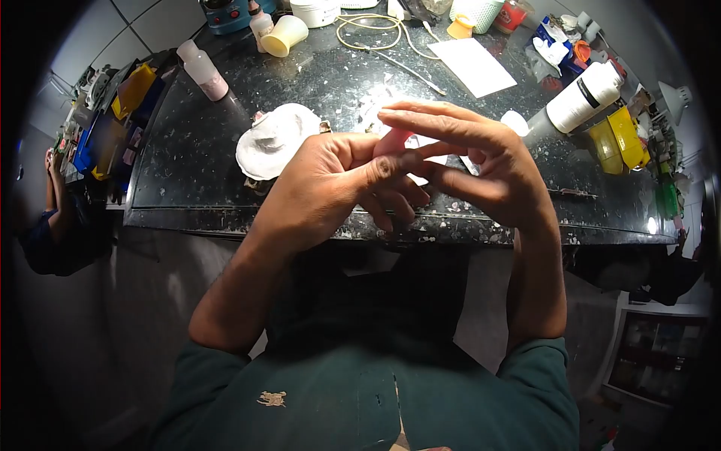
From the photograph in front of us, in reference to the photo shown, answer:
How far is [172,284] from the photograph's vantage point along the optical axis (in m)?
0.919

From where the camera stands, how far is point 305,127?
24.2 cm

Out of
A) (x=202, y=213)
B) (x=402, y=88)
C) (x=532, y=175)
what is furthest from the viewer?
(x=402, y=88)

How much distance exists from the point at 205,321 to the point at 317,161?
0.226 m

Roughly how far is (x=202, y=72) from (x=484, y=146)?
363 mm

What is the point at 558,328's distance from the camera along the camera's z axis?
208mm

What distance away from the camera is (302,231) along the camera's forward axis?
0.513 ft

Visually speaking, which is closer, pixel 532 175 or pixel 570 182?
pixel 532 175

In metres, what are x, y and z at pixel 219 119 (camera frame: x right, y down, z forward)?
(-0.224, -0.167, 0.271)

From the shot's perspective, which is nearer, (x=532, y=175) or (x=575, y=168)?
(x=532, y=175)

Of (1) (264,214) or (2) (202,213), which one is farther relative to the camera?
(2) (202,213)

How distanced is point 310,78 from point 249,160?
0.522 feet

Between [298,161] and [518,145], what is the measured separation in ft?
0.521

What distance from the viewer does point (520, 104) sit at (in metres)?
0.292

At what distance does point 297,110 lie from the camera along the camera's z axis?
0.244 metres

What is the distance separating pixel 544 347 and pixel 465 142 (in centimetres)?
27.4

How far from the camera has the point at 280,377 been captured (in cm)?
18.4

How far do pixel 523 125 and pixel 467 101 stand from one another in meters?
0.094

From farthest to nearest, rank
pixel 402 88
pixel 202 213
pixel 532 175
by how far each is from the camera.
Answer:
1. pixel 402 88
2. pixel 202 213
3. pixel 532 175

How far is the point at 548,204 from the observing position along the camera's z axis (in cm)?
15.1

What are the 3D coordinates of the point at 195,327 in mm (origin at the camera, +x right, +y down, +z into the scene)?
(-212, 122, 207)

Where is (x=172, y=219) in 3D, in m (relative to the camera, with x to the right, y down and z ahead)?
(-0.290, -0.014, 0.255)

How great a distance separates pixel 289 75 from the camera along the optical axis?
0.920ft
